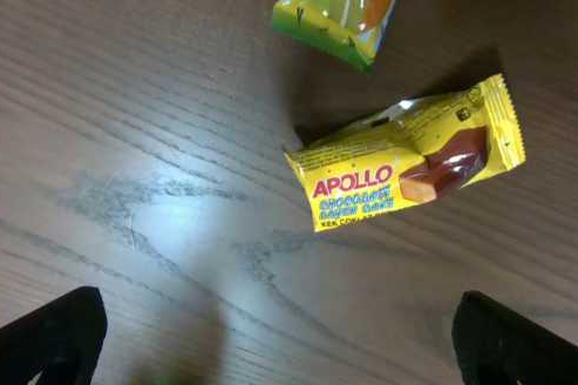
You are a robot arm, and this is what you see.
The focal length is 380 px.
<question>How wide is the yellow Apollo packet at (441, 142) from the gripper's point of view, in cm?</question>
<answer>~5 centimetres</answer>
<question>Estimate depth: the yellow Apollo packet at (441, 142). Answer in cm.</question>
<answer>~18 centimetres</answer>
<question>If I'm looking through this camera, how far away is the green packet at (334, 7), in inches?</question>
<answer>~6 inches</answer>
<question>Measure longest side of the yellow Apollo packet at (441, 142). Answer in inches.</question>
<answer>~4 inches</answer>
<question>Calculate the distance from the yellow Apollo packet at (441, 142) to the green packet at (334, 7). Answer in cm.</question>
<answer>~8 centimetres</answer>
